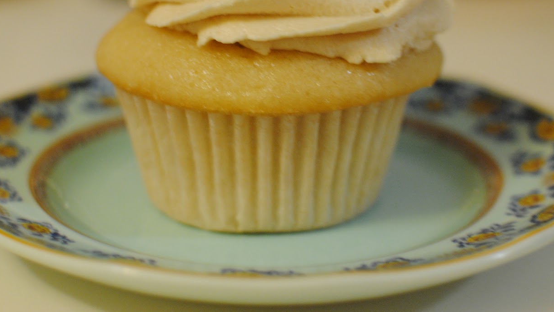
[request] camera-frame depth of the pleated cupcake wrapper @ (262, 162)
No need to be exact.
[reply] Approx. 0.24 m.
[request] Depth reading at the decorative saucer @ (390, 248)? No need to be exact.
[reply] Approx. 0.23 m.
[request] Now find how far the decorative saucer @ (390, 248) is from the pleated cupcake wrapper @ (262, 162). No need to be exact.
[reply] Approx. 0.04 m.
